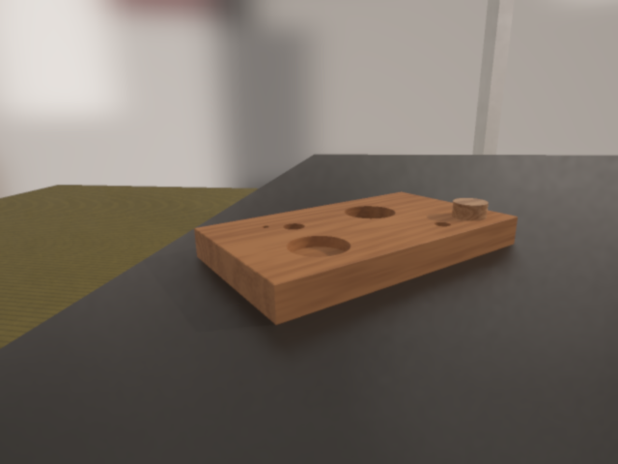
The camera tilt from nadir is 73 deg.
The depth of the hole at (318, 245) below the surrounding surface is 0.8 cm.
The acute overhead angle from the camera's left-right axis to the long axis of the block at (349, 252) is 34 deg.
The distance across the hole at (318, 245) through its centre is 4.1 cm.
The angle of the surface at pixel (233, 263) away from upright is 1 deg.
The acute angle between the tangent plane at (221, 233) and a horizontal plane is 0 deg.
